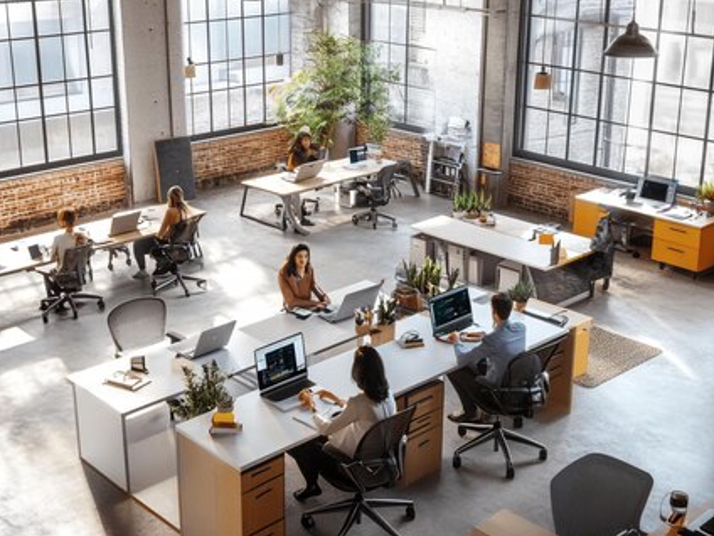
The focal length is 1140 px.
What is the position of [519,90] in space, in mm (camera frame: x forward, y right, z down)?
(16483, 2337, -2558)

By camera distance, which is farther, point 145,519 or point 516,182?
point 516,182

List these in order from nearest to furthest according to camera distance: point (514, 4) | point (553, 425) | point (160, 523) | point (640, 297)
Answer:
point (160, 523), point (553, 425), point (640, 297), point (514, 4)

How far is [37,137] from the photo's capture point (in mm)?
15815

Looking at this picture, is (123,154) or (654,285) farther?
(123,154)

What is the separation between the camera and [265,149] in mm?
18660

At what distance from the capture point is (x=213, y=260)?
14589 mm

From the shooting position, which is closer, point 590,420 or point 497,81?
point 590,420

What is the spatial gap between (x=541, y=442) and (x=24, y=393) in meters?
4.87

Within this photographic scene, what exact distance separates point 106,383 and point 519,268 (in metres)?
5.53

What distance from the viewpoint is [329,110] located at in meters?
18.0

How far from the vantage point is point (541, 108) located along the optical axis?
16.4 m

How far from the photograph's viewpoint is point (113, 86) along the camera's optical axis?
1643 centimetres

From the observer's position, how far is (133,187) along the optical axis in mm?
16770

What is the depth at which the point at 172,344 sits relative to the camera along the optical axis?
9707mm

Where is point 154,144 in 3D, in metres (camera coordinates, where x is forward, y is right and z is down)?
(16.71, -3.00, -1.83)

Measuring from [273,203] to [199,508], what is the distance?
31.0 ft

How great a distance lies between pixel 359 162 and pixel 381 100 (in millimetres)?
1582

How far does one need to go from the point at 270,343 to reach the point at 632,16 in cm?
795

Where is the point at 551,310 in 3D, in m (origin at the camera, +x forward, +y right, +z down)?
(10.77, 1.83, 0.40)

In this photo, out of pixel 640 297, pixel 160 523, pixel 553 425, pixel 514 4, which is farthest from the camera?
pixel 514 4

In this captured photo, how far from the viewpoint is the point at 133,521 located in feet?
28.3

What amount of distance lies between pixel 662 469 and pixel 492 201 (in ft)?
26.3
